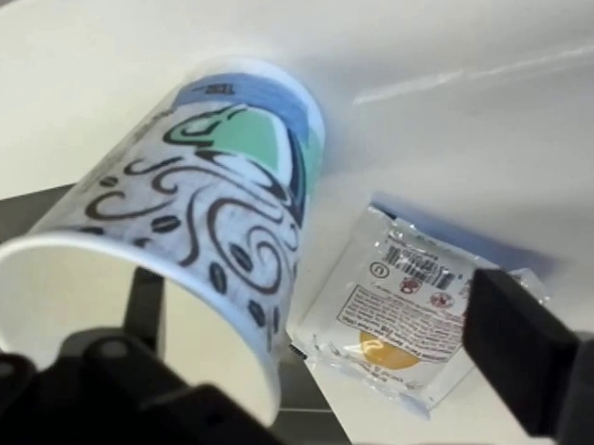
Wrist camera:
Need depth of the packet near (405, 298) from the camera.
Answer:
11.1 inches
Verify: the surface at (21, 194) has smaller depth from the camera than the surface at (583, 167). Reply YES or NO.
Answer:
NO
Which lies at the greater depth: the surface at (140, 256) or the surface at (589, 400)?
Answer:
the surface at (140, 256)
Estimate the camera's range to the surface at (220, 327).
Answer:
6.7 inches
